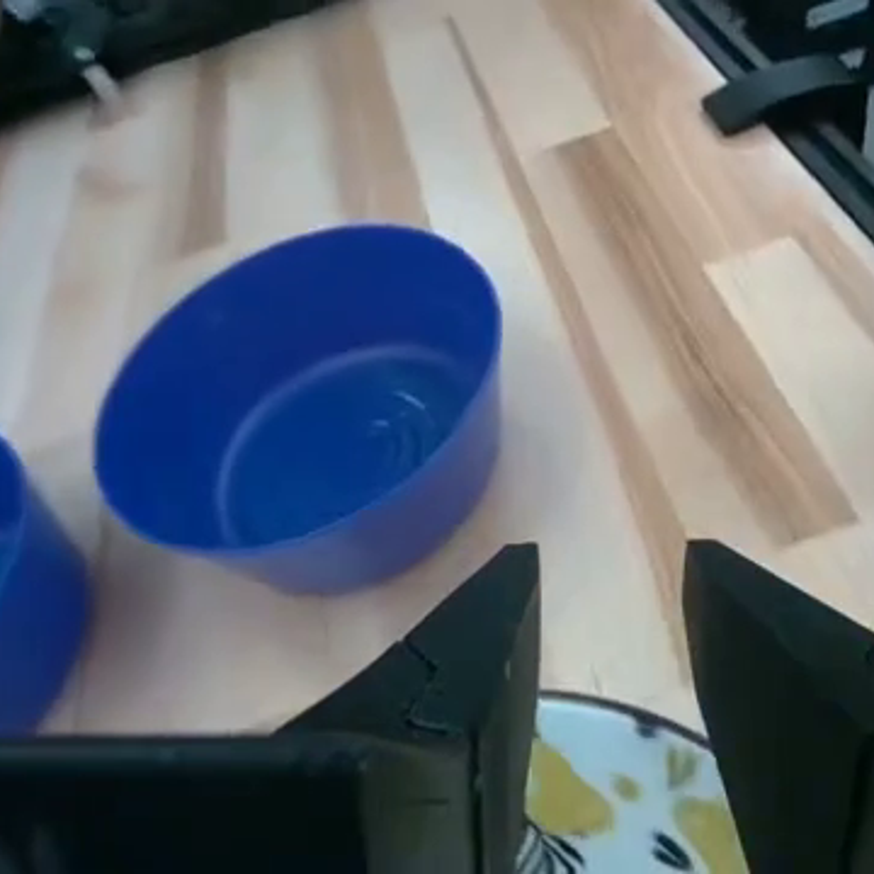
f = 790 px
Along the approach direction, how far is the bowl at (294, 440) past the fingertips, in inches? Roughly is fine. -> 6 inches
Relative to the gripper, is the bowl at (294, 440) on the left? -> yes
